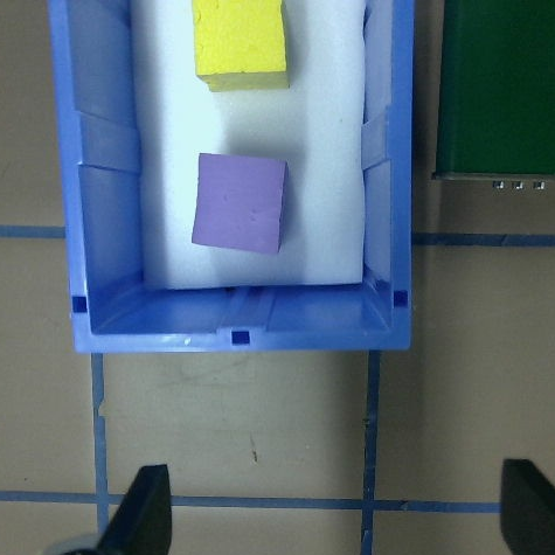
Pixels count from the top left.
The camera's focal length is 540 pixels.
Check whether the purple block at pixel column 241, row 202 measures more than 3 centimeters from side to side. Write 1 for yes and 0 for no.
1

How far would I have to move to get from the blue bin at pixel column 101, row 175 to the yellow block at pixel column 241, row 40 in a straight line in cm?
12.2 centimeters.

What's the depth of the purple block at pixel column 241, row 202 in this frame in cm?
35.5 centimeters.

